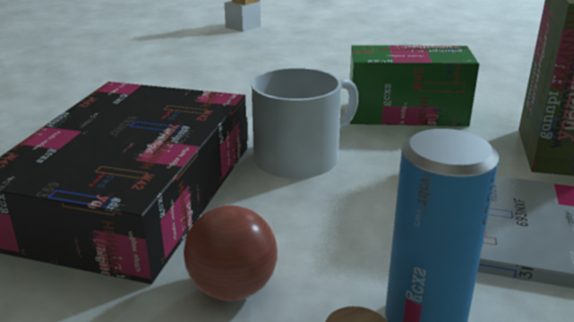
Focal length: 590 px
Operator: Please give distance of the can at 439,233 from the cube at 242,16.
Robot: 28.8 inches.
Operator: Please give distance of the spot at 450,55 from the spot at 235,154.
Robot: 10.5 inches.
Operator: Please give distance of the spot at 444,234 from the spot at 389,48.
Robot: 15.2 inches.
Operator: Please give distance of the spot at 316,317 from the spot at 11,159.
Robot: 11.0 inches.
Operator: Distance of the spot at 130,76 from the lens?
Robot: 32.5 inches.
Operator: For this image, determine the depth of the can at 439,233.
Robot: 13.5 inches.
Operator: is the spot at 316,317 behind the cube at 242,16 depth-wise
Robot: No.
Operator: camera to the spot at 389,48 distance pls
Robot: 27.1 inches.
